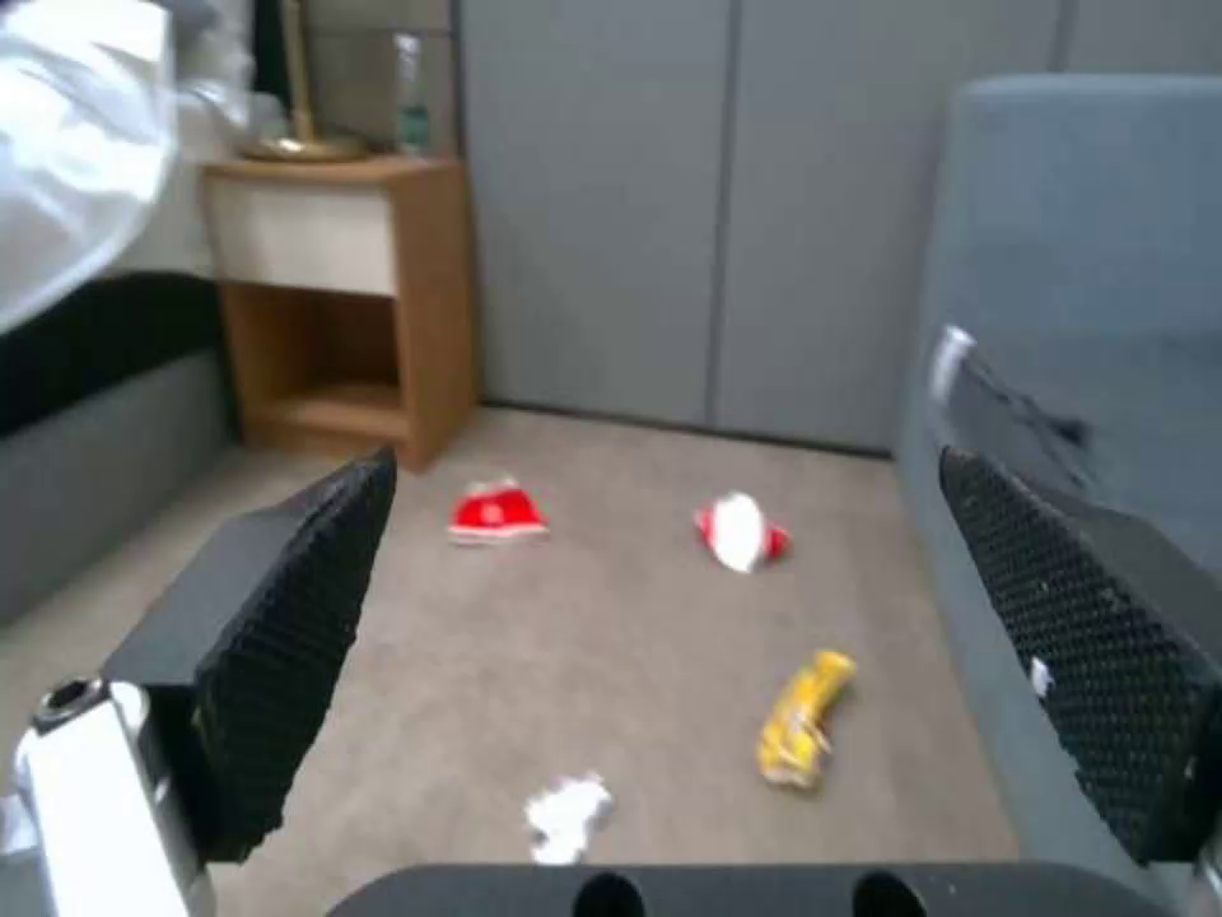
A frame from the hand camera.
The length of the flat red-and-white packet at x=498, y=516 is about 146 mm.
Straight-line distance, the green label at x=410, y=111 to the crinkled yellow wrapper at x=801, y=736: 1080 mm.
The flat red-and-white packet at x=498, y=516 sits 1069 mm from the camera.
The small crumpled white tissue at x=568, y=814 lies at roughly 642 mm from the camera.
